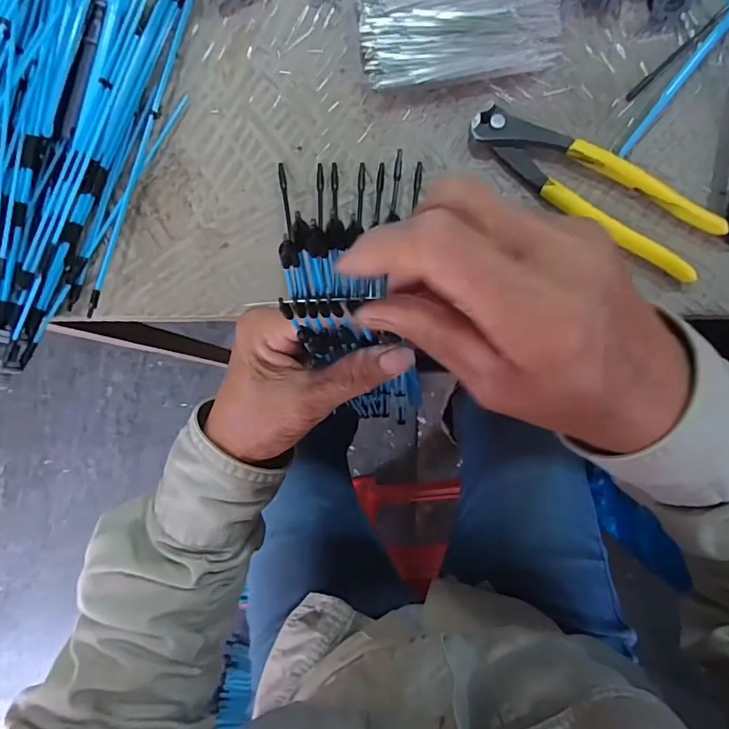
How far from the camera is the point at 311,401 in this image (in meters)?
0.23

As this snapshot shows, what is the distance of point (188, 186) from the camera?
13.40 inches

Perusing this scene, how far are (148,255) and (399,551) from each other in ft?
1.57

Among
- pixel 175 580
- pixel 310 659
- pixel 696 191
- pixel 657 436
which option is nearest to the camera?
pixel 657 436

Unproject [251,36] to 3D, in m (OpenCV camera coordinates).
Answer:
(-0.082, -0.239, 0.349)

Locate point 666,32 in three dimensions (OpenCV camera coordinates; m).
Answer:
(0.200, -0.220, 0.310)

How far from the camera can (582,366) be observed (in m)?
0.14

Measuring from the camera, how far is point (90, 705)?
9.88 inches

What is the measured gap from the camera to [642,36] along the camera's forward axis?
31.2 centimetres

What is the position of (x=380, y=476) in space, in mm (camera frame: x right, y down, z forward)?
(35, 240, 1047)

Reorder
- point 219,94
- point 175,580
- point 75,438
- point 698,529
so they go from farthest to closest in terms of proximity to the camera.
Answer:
point 75,438 > point 219,94 > point 175,580 > point 698,529

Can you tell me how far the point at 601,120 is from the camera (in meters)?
0.31

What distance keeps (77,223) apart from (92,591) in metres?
0.23

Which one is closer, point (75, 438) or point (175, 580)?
point (175, 580)

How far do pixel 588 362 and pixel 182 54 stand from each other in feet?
1.20

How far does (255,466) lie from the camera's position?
25.1 centimetres

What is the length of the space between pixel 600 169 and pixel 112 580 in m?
0.36

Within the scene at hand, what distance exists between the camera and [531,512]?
1.629 ft

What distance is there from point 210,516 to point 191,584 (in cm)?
3.6

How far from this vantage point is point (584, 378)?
144mm

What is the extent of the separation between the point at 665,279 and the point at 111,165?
374 millimetres

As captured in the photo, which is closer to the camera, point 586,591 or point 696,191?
point 696,191

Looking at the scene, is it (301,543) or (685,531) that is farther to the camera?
(301,543)
